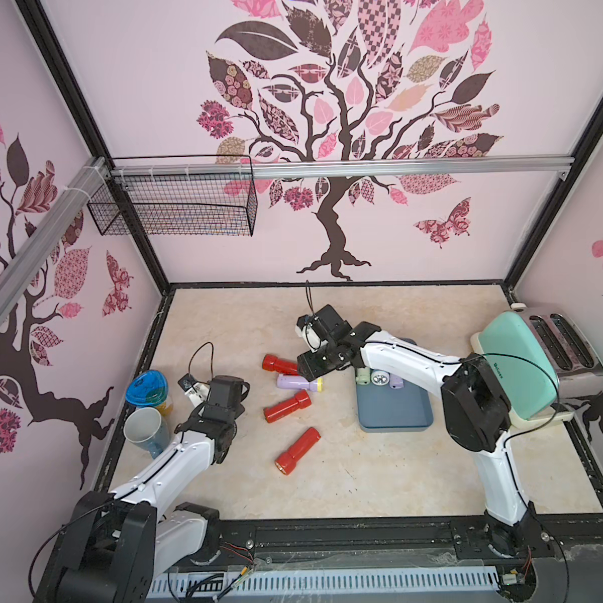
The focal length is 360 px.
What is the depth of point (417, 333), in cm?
111.3
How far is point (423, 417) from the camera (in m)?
0.932
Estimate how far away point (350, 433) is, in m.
0.908
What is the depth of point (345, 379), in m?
1.002
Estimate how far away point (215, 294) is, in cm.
122.4
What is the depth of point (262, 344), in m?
1.091
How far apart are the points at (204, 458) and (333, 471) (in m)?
0.363
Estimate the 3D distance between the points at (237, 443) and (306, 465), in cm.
18.0
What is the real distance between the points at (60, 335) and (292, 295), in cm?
64.2
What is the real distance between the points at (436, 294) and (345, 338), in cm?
63.1
